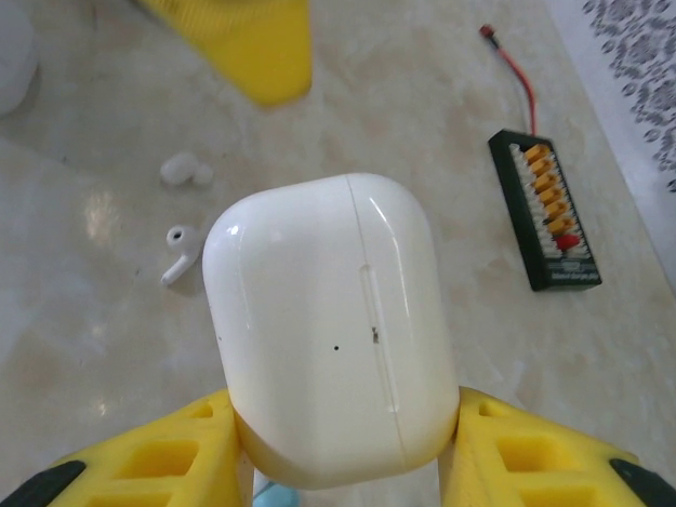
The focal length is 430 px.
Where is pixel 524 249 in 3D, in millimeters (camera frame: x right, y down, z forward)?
(151, -4, 345)

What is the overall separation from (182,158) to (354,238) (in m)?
0.187

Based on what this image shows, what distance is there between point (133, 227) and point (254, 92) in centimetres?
14.6

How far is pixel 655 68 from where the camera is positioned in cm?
44.4

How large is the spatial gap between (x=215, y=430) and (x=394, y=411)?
3.1cm

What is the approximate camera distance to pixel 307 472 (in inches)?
2.96

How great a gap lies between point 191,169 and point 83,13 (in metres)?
0.119

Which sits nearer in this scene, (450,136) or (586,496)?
(586,496)

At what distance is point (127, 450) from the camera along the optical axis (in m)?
0.067

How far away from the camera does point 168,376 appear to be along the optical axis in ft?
0.657

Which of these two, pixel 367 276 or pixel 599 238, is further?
pixel 599 238

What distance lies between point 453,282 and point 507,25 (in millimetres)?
353

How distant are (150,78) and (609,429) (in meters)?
0.404

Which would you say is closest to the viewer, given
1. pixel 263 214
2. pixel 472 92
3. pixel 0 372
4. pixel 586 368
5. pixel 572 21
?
pixel 263 214

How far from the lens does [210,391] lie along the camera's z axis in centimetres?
20.6

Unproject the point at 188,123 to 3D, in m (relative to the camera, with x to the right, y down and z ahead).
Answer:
(-0.090, -0.078, 0.255)

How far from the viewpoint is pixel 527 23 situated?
19.97 inches

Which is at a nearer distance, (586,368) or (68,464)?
(68,464)

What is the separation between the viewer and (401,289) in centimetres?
7.4

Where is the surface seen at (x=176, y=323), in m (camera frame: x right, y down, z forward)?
(-0.080, 0.035, 0.211)

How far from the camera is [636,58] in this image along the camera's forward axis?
46.0cm

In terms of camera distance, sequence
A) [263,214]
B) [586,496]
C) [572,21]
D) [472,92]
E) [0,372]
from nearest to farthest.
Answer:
[586,496], [263,214], [0,372], [472,92], [572,21]

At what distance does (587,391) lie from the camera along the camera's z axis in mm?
324
